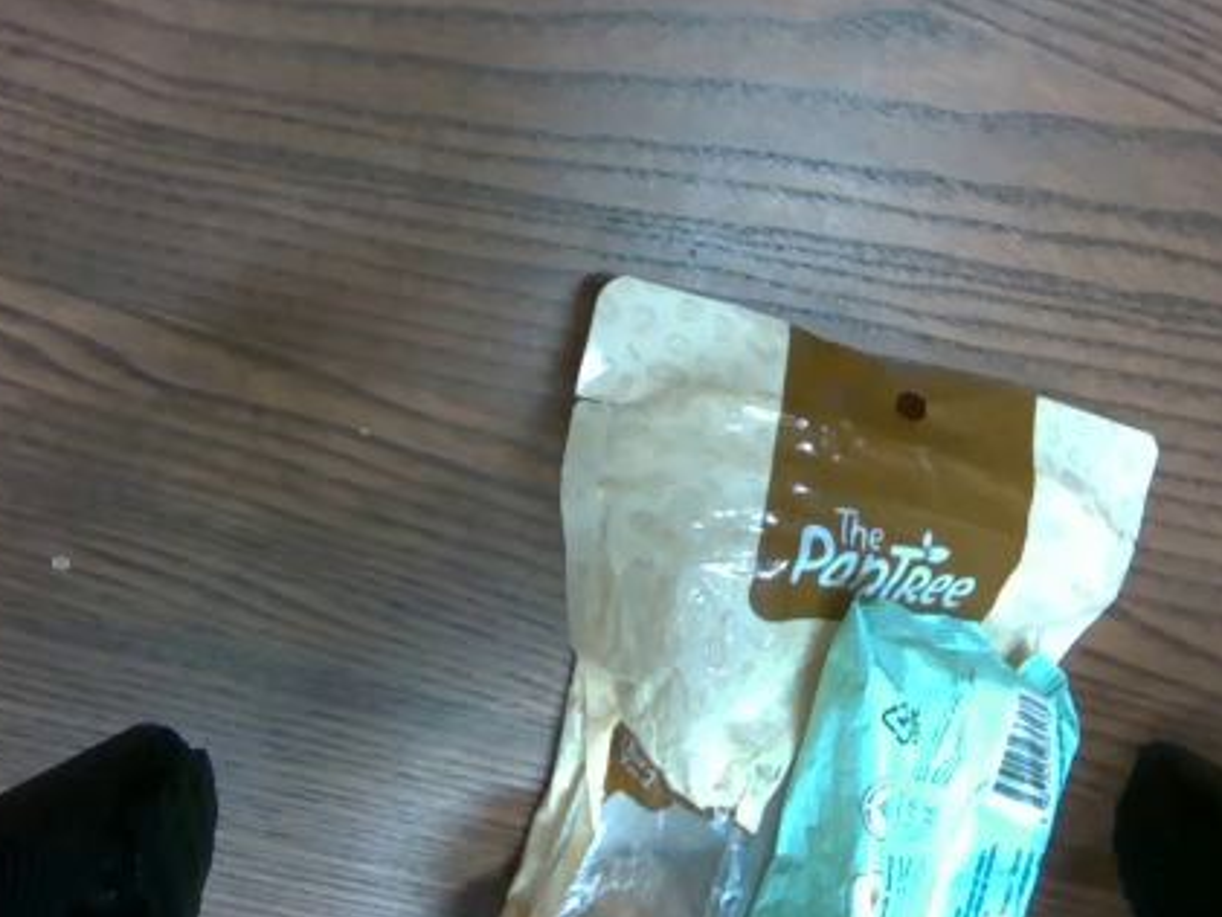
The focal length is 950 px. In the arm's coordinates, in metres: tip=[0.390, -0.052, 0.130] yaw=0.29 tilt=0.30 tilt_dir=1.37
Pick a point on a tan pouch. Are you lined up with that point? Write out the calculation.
Tan pouch: at (805, 474)
Spot straight below the gripper: (578, 512)
Error right in the image ≈ 0.048 m
Error up in the image ≈ 0.008 m
Image right, in the arm's axes = (cos(yaw), sin(yaw)) = (cos(0.29), sin(0.29)) = (0.958, 0.286)
Image up, in the arm's axes = (-sin(yaw), cos(yaw)) = (-0.286, 0.958)
Move = error right · image right + error up · image up = 0.048 · (0.958, 0.286) + 0.008 · (-0.286, 0.958) = (0.044, 0.021) m
New position = tip + move = (0.390, -0.052) + (0.044, 0.021) = (0.434, -0.031) m
Length of the move = √(0.044² + 0.021²) = 0.049 m
Lined up (within 0.02 m)? 0.049 ≥ 0.02, so no
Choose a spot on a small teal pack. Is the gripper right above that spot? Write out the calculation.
Small teal pack: at (938, 747)
Spot straight below the gripper: (578, 512)
Error right in the image ≈ 0.075 m
Error up in the image ≈ -0.049 m
Image right, in the arm's axes = (cos(yaw), sin(yaw)) = (cos(0.29), sin(0.29)) = (0.958, 0.286)
Image up, in the arm's axes = (-sin(yaw), cos(yaw)) = (-0.286, 0.958)
Move = error right · image right + error up · image up = 0.075 · (0.958, 0.286) + (-0.049) · (-0.286, 0.958) = (0.086, -0.025) m
New position = tip + move = (0.390, -0.052) + (0.086, -0.025) = (0.476, -0.077) m
Length of the move = √(0.086² + (-0.025)²) = 0.090 m
Lined up (within 0.02 m)? 0.090 ≥ 0.02, so no
